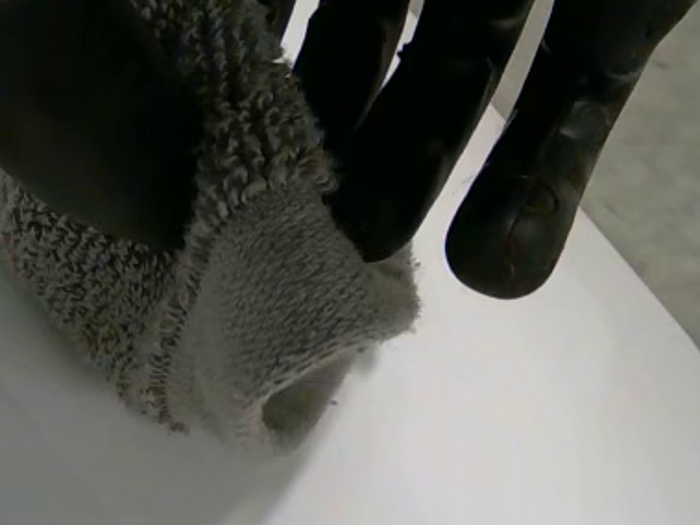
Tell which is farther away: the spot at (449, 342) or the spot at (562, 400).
the spot at (562, 400)
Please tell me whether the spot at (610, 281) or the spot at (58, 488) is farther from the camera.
the spot at (610, 281)
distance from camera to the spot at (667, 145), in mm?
590 millimeters
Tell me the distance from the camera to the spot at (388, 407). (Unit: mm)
218 millimeters
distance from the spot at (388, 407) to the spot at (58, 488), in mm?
114 millimeters
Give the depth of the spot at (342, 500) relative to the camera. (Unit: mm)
177 millimeters
